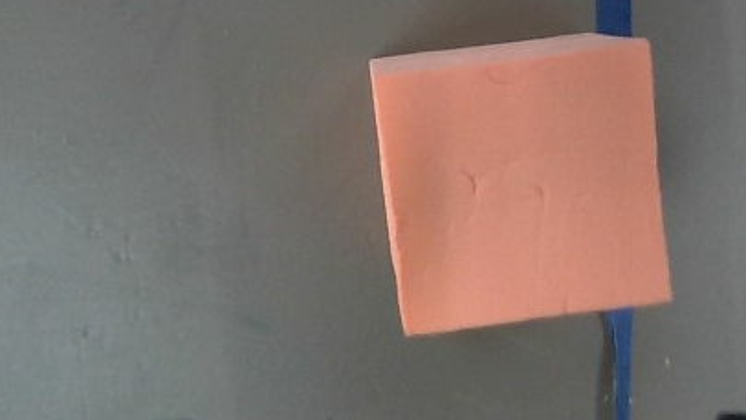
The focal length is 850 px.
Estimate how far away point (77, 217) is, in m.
0.246
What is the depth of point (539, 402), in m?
0.257
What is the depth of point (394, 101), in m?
0.182
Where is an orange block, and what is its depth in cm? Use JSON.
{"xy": [515, 145], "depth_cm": 18.4}
